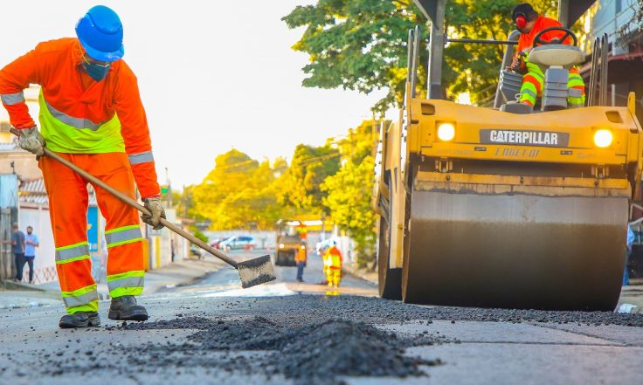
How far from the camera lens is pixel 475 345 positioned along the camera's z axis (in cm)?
470

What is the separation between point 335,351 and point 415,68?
20.5 feet

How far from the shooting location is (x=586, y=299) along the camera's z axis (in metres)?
8.22

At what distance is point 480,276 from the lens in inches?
324

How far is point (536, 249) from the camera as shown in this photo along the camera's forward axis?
7977 millimetres

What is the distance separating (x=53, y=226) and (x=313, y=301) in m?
4.69

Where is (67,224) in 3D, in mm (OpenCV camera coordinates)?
(-1614, 206, 6387)

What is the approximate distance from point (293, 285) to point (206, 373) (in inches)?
876

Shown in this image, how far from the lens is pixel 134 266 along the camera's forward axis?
6477 millimetres

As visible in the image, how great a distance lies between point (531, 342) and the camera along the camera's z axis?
4848mm

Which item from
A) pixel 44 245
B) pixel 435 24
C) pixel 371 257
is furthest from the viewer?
pixel 371 257

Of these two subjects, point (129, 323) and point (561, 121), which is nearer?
point (129, 323)

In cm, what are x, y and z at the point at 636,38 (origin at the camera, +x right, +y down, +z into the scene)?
(665, -325, 2120)

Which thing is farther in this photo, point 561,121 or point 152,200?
point 561,121

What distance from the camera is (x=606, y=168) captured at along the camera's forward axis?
317 inches

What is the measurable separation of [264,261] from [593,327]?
7.59 ft

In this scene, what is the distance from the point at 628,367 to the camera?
4023mm

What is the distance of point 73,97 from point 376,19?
1991 centimetres

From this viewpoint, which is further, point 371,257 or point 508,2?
point 371,257

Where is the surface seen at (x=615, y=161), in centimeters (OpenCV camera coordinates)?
(233, -24, 795)

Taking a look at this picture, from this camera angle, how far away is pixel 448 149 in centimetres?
795

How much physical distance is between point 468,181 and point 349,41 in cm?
1789

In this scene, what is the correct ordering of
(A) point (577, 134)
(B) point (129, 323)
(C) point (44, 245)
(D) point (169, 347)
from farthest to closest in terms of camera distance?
(C) point (44, 245) > (A) point (577, 134) > (B) point (129, 323) > (D) point (169, 347)
